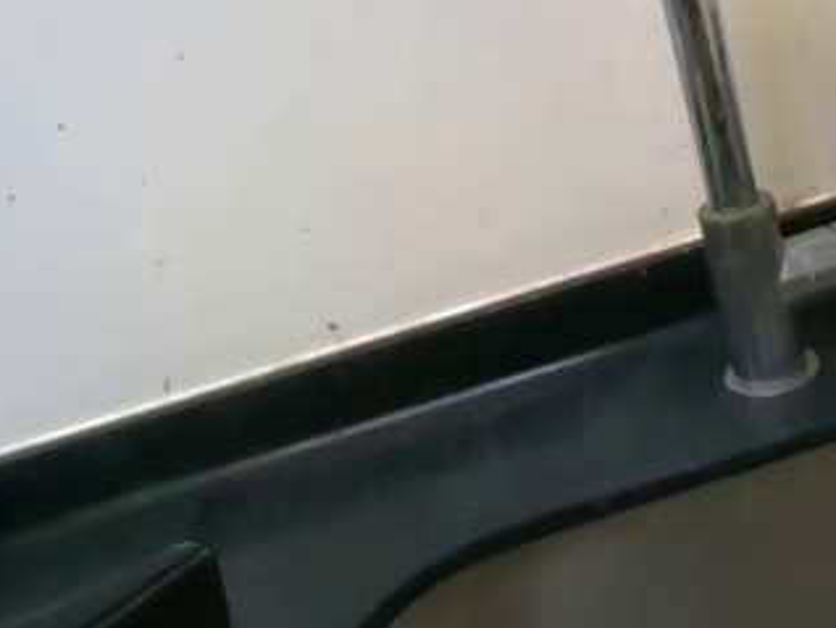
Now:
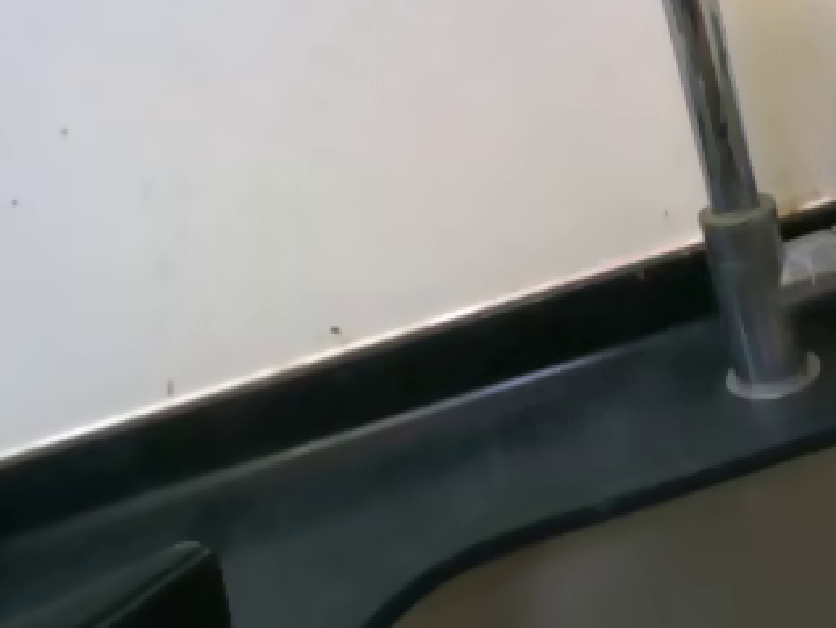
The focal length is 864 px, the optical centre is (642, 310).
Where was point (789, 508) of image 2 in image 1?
[788, 505]
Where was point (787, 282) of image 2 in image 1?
[786, 279]
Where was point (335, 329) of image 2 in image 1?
[332, 326]
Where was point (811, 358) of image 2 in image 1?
[809, 355]
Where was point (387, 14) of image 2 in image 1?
[385, 10]
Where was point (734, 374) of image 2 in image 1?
[733, 371]
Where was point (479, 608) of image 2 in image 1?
[478, 605]
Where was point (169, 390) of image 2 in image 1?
[166, 387]
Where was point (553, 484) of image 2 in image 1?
[551, 482]
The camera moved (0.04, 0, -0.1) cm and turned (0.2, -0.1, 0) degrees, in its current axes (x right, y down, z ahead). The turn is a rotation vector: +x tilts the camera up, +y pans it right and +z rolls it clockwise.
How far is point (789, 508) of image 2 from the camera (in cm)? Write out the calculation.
Same point in image 1: (788, 505)
Lens distortion: small
Without the rotation = (788, 505) rotated by (-0.2, 0.1, 0) degrees = (790, 508)
Shift in x = 790 - 789 = 1 px, too small to triangulate
Depth: about 38.9 cm
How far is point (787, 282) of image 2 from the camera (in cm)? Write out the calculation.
Same point in image 1: (786, 279)
Lens distortion: small
Without the rotation = (786, 279) rotated by (-0.2, 0.1, 0) degrees = (788, 282)
Shift in x = 788 - 787 = 1 px, too small to triangulate
Depth: about 40.1 cm
